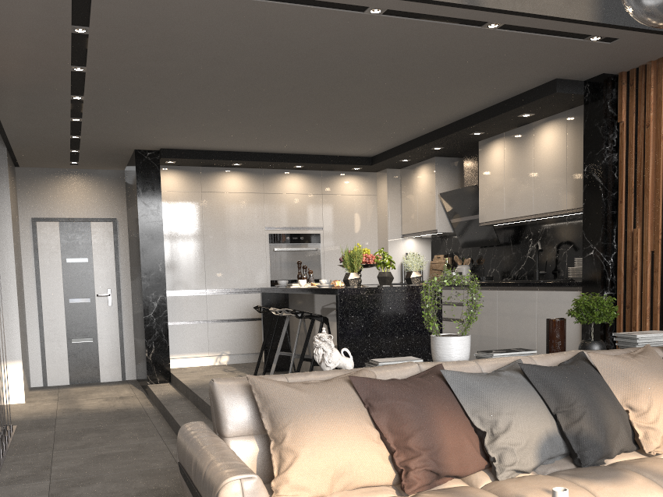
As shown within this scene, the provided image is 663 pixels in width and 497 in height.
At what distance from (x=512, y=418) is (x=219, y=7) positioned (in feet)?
8.39

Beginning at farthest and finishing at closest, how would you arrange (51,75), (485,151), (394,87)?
(485,151), (394,87), (51,75)

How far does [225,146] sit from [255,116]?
139 centimetres

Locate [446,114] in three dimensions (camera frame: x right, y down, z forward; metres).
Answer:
(1.02, -1.17, 6.29)

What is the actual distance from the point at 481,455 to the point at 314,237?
5803mm

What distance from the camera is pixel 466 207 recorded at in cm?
738

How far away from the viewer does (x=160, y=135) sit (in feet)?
22.3

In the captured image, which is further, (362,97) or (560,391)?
(362,97)

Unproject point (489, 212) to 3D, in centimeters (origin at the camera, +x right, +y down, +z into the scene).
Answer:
(155, -34, 680)

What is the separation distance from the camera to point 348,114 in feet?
20.3

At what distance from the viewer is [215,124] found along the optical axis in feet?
21.0

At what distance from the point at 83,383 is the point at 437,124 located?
17.3 feet

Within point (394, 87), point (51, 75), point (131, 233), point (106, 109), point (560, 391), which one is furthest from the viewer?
point (131, 233)

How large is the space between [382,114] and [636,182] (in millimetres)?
2231

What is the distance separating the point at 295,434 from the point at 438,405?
2.06 ft

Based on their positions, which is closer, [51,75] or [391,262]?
[51,75]

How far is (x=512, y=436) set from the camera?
2805 millimetres

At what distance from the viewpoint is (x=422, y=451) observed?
2.62 meters

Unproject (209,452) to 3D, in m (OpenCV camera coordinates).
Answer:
(-0.44, 0.73, 2.38)

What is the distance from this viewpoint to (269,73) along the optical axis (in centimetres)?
493

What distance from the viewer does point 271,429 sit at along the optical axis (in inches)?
105

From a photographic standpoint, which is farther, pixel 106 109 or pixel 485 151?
pixel 485 151

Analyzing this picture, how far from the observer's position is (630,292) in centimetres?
497
